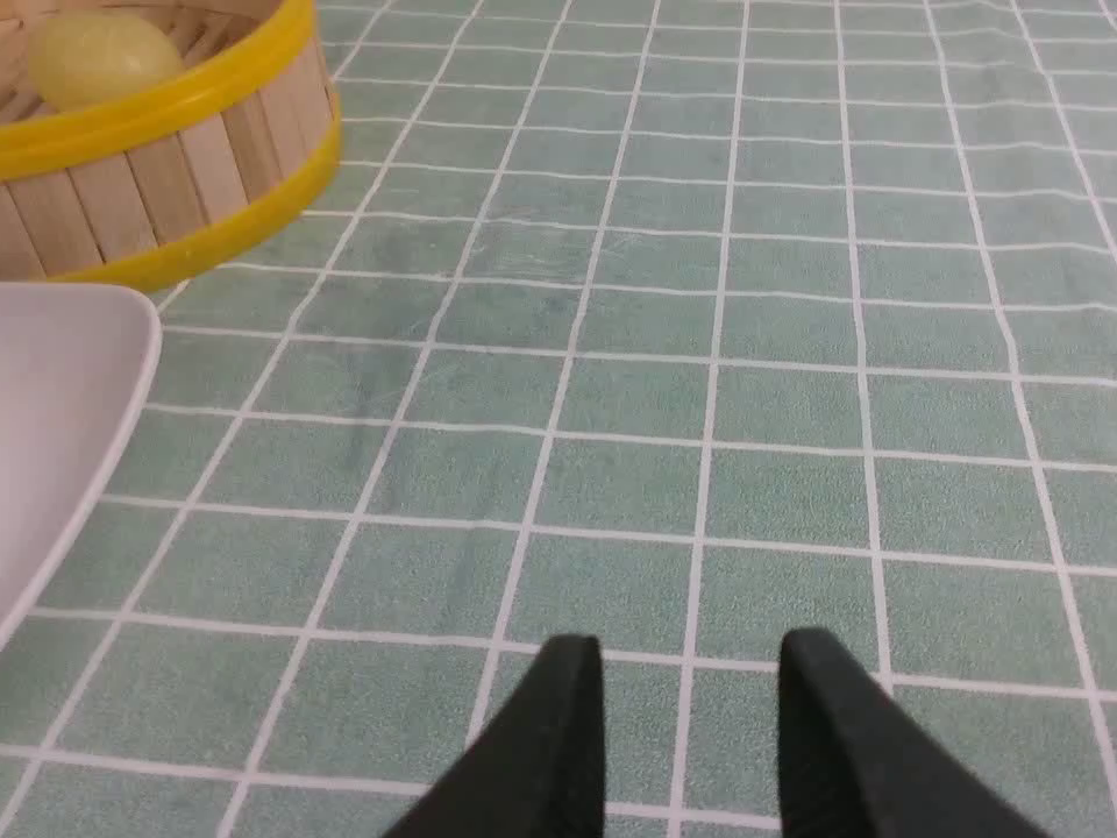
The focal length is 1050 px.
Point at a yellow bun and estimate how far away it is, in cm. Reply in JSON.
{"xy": [104, 54], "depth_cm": 39.4}
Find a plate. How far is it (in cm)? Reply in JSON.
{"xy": [15, 359], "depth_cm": 33.5}
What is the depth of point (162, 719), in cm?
24.8
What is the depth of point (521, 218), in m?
0.416
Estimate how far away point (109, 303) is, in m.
0.330
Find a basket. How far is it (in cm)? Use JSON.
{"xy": [125, 190], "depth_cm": 35.6}
